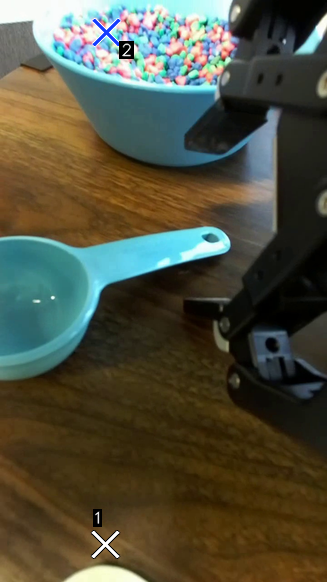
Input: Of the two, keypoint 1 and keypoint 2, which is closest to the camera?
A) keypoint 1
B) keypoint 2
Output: A
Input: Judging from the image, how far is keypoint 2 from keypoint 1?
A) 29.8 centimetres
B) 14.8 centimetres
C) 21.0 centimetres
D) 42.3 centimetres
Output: A
